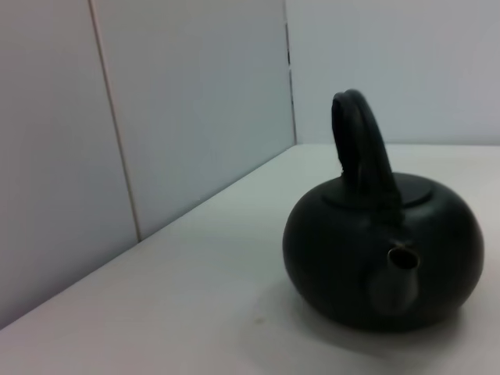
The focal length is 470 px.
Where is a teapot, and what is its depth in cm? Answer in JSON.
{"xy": [437, 258], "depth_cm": 28.0}
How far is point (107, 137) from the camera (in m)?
0.457
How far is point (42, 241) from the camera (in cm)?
40.8
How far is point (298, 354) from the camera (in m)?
0.304
